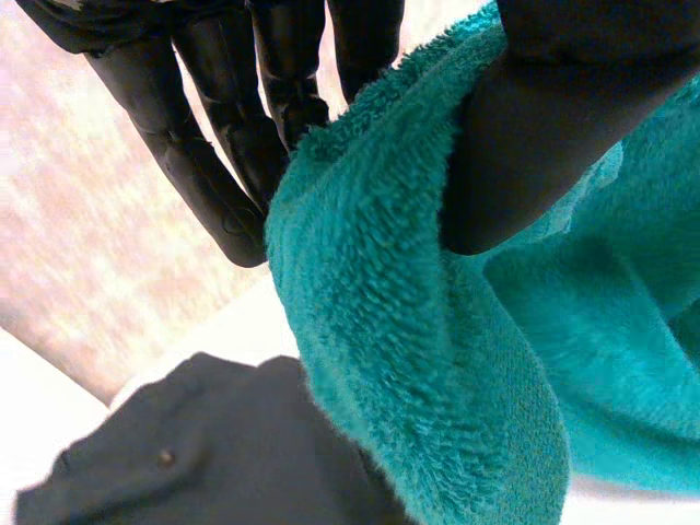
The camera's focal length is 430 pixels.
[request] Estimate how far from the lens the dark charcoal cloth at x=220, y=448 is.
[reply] Around 12.7 in.
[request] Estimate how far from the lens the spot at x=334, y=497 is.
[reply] Around 10.1 in.
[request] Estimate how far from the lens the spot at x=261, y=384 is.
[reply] Around 14.5 in.
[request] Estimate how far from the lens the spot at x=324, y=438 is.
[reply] Around 11.7 in.
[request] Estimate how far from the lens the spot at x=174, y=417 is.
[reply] Around 15.0 in.
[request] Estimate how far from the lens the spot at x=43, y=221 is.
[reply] Around 22.1 in.
